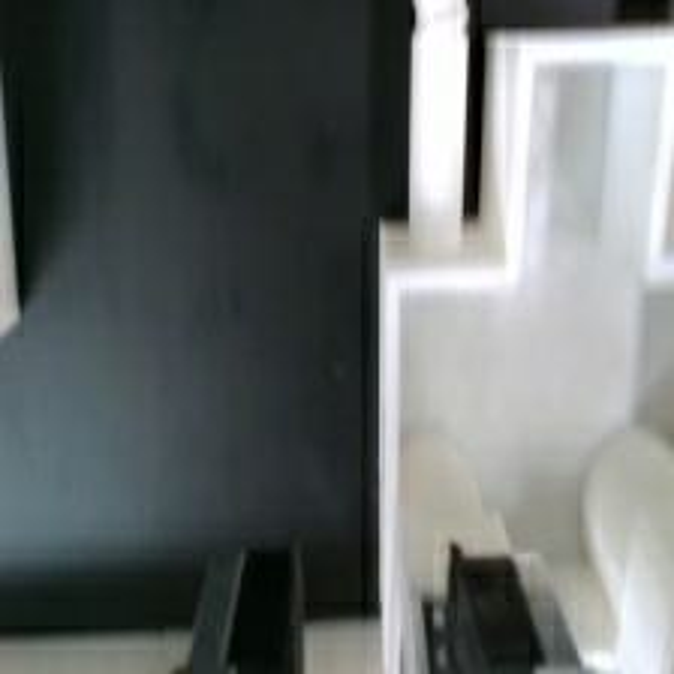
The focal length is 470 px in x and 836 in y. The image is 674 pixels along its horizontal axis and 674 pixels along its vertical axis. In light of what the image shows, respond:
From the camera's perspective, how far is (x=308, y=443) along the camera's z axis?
0.17 metres

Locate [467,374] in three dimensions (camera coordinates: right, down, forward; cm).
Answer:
(4.2, 0.8, 15.8)

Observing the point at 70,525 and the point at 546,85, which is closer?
the point at 546,85

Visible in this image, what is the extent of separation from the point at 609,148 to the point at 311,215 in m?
0.09

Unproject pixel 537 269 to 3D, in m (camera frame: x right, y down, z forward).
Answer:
(0.062, -0.011, 0.151)

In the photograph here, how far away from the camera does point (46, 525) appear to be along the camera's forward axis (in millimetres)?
173

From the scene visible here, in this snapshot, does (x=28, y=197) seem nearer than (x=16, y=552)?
Yes

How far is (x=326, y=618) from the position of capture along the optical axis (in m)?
0.18

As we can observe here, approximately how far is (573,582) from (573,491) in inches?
0.75

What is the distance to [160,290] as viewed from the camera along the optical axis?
157 millimetres

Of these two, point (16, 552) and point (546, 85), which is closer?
point (546, 85)

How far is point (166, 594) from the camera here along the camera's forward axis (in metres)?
0.18

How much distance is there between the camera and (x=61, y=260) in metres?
0.15

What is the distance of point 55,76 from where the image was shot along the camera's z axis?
5.71 inches

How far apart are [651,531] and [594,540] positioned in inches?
0.74

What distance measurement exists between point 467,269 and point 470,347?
1.10 inches

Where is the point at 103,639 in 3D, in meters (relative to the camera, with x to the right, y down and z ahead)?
(-0.089, 0.065, 0.179)

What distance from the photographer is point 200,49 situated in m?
0.14

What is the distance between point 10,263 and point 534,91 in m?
0.17

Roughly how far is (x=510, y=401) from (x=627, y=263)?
43 mm

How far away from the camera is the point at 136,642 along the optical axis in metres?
0.17
